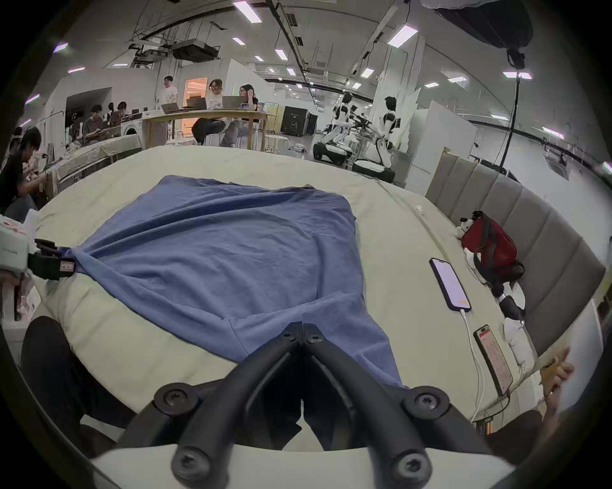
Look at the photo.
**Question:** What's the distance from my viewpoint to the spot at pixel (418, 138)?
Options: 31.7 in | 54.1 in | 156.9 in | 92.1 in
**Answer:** 92.1 in

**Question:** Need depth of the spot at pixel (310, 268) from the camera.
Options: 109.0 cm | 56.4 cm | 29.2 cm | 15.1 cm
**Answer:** 29.2 cm

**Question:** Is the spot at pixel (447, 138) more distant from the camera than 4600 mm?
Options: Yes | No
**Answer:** No

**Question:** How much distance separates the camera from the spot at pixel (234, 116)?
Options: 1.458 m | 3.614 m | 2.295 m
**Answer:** 1.458 m

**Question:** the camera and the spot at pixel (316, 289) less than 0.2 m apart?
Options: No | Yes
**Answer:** No

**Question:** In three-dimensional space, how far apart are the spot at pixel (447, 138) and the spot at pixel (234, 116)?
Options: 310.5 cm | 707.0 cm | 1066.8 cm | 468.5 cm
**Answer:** 310.5 cm

